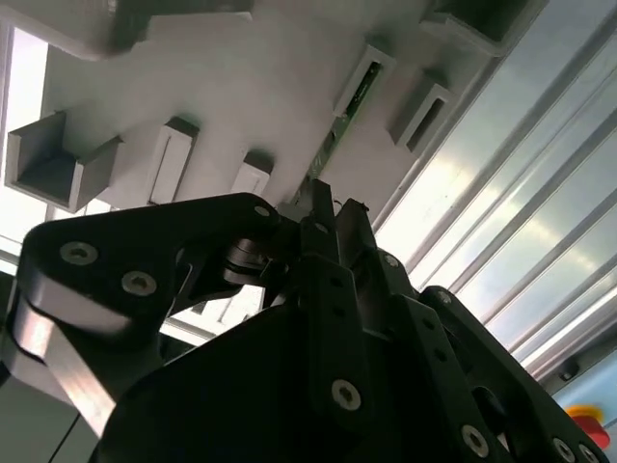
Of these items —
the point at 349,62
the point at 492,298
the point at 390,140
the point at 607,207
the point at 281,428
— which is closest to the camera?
the point at 281,428

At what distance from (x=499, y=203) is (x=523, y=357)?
15.2cm

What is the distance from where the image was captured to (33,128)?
0.198 metres

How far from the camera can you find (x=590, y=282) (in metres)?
0.268

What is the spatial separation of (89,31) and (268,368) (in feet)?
0.236

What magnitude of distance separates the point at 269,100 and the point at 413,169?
9.5cm

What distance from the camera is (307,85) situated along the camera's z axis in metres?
0.203

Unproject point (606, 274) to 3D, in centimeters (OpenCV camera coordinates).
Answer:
(21.0, 3.2, 26.4)

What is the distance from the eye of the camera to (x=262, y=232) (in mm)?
117

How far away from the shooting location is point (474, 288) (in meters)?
0.277

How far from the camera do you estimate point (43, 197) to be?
205mm

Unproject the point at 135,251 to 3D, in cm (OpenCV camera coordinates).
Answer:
(-3.6, 0.5, 8.0)

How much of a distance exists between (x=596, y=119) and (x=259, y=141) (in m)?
0.189

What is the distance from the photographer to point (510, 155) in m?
0.224

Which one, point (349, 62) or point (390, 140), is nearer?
point (349, 62)

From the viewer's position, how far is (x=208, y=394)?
63 millimetres

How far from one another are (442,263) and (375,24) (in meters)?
0.161

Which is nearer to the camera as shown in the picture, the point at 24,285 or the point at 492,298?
the point at 24,285

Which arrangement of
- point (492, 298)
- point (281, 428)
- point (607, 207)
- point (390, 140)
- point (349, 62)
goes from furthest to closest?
point (492, 298)
point (607, 207)
point (390, 140)
point (349, 62)
point (281, 428)

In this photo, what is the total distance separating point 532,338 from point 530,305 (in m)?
0.036

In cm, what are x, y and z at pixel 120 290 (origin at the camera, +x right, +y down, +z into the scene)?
(-3.4, 1.1, 7.0)

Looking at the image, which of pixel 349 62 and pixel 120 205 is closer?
pixel 349 62

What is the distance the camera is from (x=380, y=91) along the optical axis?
0.665ft
